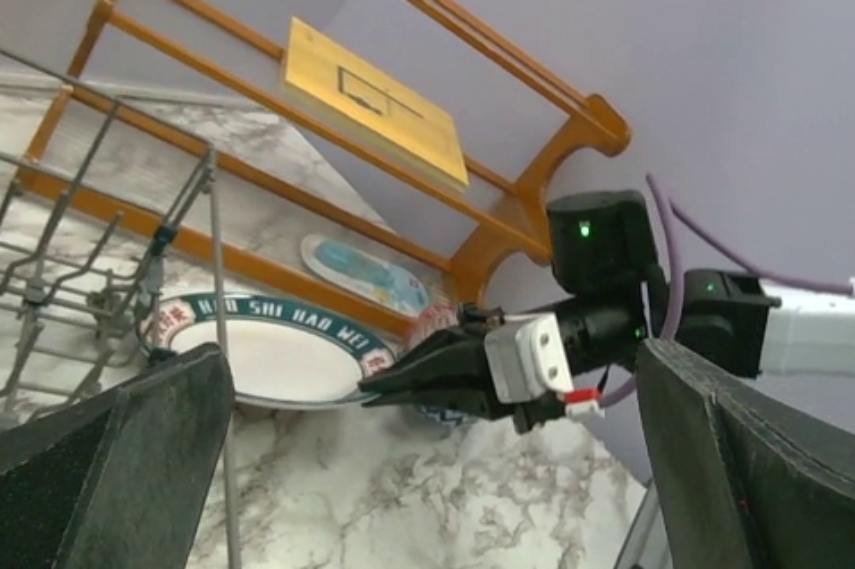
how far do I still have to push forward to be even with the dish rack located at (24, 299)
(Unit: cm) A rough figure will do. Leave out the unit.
19
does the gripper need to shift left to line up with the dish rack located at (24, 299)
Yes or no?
Yes
